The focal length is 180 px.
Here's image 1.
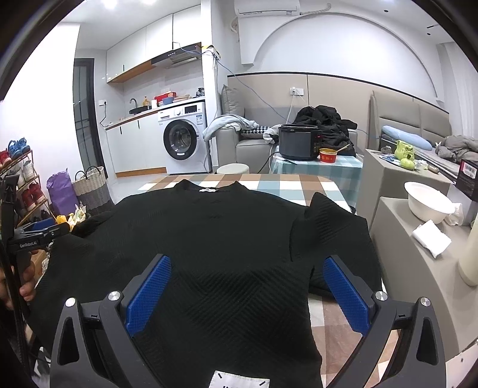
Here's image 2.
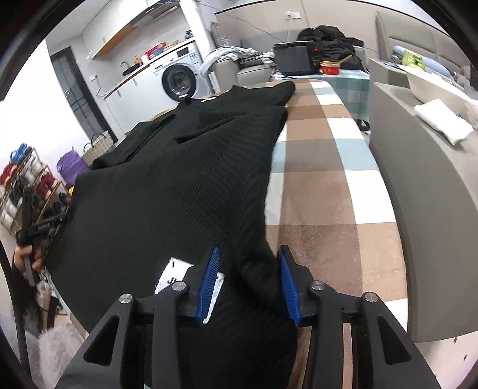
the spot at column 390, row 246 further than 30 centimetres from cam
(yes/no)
no
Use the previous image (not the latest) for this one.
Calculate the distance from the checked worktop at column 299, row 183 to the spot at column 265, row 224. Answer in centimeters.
Taking depth into account, the checked worktop at column 299, row 183 and the spot at column 265, row 224 are 27.7 centimetres apart.
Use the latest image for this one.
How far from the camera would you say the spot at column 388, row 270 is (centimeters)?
Looking through the camera, the spot at column 388, row 270 is about 11.0 centimetres away.
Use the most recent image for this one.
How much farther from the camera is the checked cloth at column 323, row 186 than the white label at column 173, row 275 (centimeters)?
Subtracting the depth of the white label at column 173, row 275 from that of the checked cloth at column 323, row 186 gives 3.3 centimetres.
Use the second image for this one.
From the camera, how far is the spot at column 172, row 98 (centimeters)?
The camera sees the spot at column 172, row 98 at a depth of 193.4 centimetres.
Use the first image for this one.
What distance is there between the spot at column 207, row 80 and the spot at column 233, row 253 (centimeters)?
Going straight from the spot at column 207, row 80 to the spot at column 233, row 253 covers 222.4 centimetres.
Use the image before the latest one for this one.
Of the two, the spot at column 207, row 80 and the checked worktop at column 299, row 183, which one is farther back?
Comparing how far the spot at column 207, row 80 and the checked worktop at column 299, row 183 are from the camera, the farther is the spot at column 207, row 80.
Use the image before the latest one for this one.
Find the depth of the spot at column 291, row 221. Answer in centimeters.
The depth at the spot at column 291, row 221 is 38.1 centimetres.
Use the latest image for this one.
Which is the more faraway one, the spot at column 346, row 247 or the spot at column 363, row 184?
For the spot at column 346, row 247 versus the spot at column 363, row 184, the deeper object is the spot at column 363, row 184.
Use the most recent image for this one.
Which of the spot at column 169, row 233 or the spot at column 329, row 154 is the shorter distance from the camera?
Between the spot at column 329, row 154 and the spot at column 169, row 233, the nearer to the camera turns out to be the spot at column 169, row 233.
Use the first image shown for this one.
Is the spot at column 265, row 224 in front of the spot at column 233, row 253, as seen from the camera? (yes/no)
no
